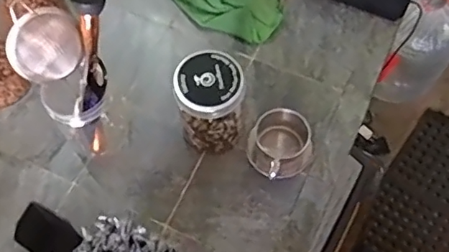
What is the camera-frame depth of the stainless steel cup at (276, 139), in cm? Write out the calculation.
Edges: (279, 107), (279, 179)
Real size parallel to the image plane ≈ 10.0 cm
Apparent size = 179 - 107 = 72 px
Focal length ≈ 500 px
Distance = focal length · real size / apparent size = 500 · 10.0 / 72 = 69.4 cm
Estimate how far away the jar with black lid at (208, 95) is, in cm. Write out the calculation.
Edges: (208, 50), (208, 153)
Real size parallel to the image plane ≈ 13.9 cm
Apparent size = 153 - 50 = 103 px
Distance = focal length · real size / apparent size = 500 · 13.9 / 103 = 67.5 cm
